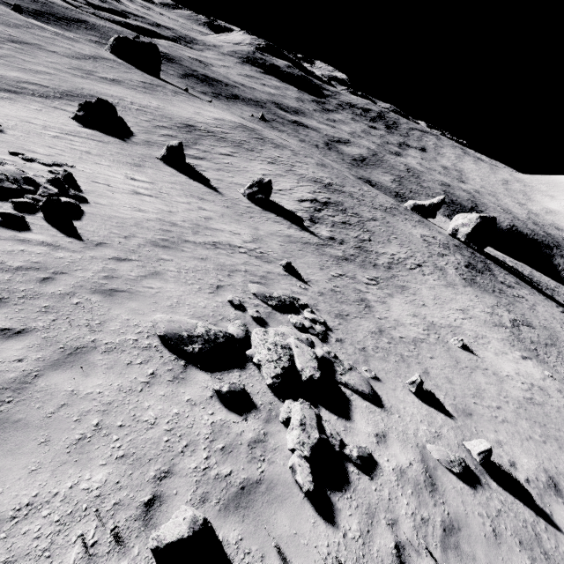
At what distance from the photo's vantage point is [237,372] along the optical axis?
686 centimetres

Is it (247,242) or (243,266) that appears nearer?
(243,266)

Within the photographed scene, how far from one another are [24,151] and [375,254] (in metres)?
26.5

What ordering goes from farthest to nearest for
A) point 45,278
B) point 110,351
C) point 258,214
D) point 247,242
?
1. point 258,214
2. point 247,242
3. point 45,278
4. point 110,351

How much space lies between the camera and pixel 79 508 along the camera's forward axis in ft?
11.7

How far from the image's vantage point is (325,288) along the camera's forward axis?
15.9 metres

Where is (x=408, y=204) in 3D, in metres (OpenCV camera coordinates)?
(27.62, -16.84, 61.59)

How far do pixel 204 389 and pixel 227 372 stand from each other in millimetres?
846

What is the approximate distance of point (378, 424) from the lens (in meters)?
7.42

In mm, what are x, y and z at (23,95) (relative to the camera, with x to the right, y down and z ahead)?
(-27430, -19766, 29906)

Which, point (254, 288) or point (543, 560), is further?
point (254, 288)

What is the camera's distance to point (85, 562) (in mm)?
3180

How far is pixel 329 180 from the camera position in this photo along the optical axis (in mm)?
45375

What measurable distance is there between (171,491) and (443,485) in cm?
603

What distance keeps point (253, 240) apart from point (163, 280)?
9156 millimetres

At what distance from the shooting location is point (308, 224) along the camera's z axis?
2666 centimetres

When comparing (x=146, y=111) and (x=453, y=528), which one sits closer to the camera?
(x=453, y=528)

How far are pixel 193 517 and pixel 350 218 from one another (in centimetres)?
3287

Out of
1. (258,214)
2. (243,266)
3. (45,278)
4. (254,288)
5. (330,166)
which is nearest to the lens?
(45,278)

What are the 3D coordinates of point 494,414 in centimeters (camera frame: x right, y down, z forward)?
(828, 516, 1097)

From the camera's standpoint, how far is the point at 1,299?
5.81 meters

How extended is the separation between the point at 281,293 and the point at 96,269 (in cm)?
687

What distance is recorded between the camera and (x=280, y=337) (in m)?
8.43
